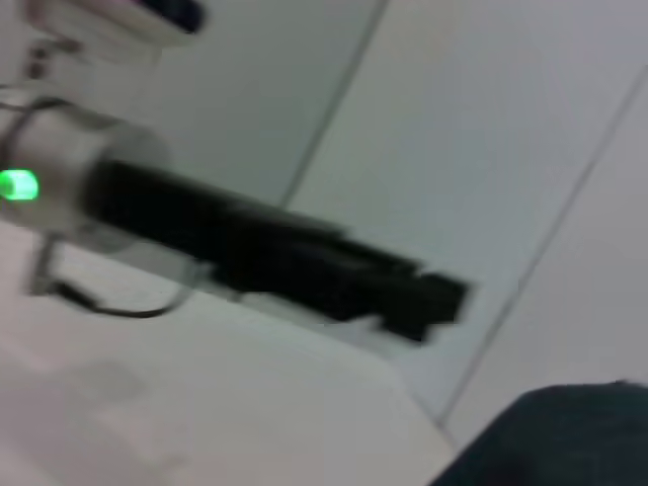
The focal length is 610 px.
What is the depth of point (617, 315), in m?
0.51
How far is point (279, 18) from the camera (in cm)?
116.6
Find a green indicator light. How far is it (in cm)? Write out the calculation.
Pixel: (18, 184)
Edge pixels: (19, 170), (19, 199)
Apparent size = 199 - 170 = 29 px
Actual size ~ 1.4 cm
Distance from the camera = focal length * actual size / apparent size = 610 * 1.4 / 29 = 29.4 cm
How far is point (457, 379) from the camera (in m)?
0.66
